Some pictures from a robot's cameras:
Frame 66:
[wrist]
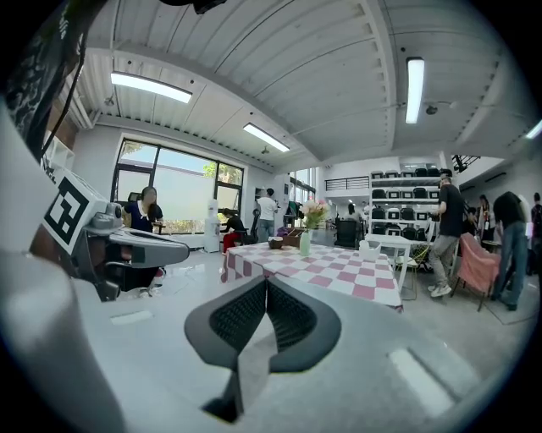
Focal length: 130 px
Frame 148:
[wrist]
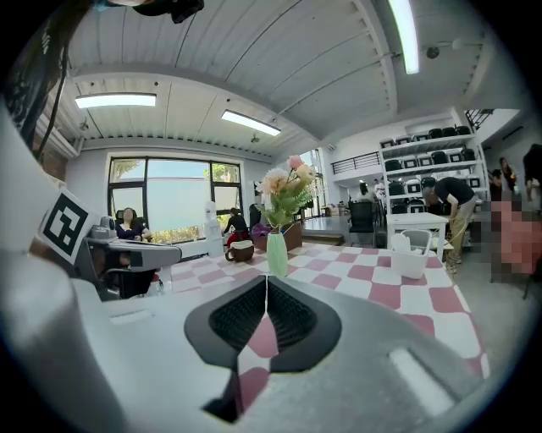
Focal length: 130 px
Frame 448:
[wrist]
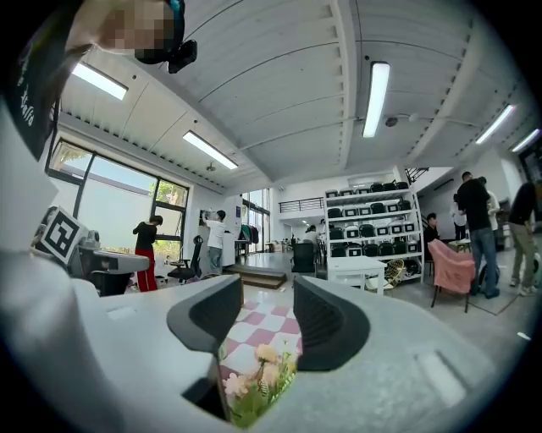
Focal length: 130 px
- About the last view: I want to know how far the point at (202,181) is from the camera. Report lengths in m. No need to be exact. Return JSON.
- {"value_m": 3.5}
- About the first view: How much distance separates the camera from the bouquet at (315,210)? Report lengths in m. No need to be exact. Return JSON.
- {"value_m": 0.6}
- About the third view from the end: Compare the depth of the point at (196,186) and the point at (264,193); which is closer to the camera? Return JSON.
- {"value": "point at (196,186)"}
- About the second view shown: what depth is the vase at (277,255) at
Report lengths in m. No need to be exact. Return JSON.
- {"value_m": 0.3}
